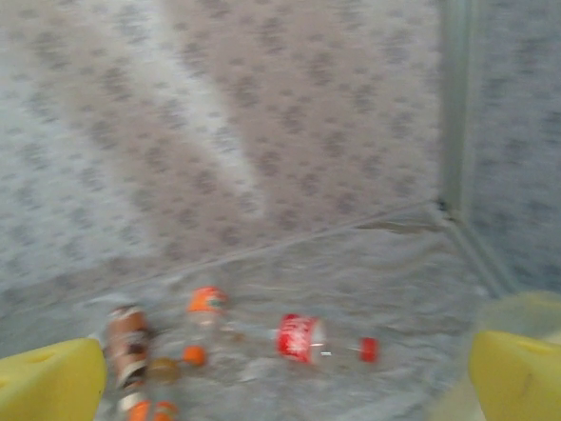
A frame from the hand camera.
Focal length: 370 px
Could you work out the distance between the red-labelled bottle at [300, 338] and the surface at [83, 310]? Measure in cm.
47.0 centimeters.

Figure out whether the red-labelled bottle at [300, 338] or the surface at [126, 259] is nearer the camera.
The red-labelled bottle at [300, 338].

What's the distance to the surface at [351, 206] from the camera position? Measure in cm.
71.1 centimeters.

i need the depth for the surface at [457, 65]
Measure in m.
0.542 meters.

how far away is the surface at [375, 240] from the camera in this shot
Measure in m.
0.662 meters.

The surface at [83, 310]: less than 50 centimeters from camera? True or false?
False.

